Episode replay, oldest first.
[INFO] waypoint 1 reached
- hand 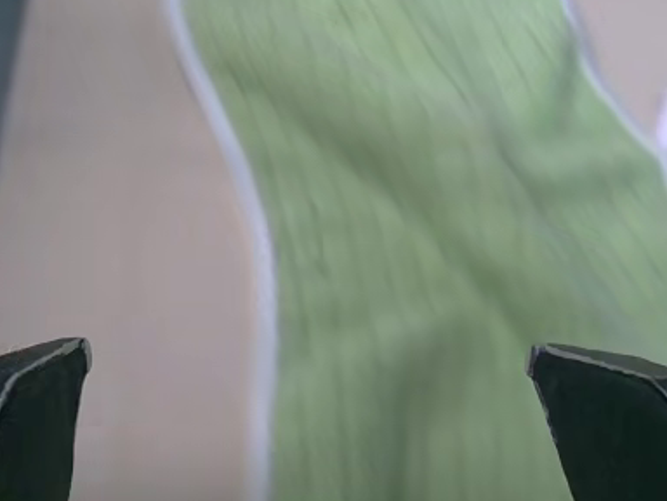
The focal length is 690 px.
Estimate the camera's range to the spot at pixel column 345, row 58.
About 30.4 cm.
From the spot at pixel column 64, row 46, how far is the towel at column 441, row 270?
My estimate is 18.3 cm.
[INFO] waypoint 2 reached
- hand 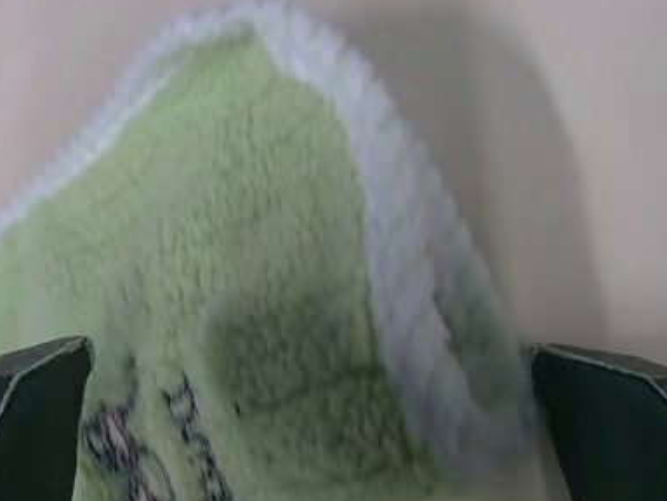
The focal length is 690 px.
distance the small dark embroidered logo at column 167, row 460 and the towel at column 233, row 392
Just about 2.4 cm.
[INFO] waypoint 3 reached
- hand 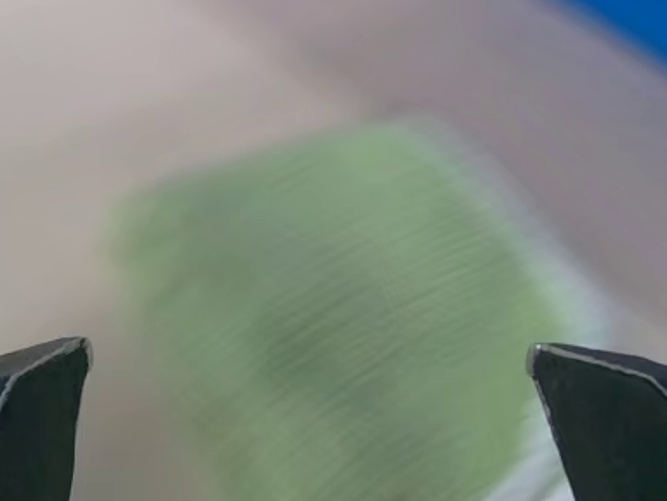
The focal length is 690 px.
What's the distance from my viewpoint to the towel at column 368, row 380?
Somewhere near 22.5 cm.
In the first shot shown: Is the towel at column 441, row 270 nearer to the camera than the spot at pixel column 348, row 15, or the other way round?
The towel at column 441, row 270 is the nearer one.
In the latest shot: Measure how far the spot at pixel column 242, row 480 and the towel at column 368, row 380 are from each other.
My estimate is 5.5 cm.
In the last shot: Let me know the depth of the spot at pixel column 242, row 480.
I'd estimate 19.1 cm.
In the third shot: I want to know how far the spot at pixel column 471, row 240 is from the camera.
Close to 27.9 cm.
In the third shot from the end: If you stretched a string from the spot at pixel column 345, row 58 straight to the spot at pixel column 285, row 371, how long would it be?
My estimate is 15.0 cm.
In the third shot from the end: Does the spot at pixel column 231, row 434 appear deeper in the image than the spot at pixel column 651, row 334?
No
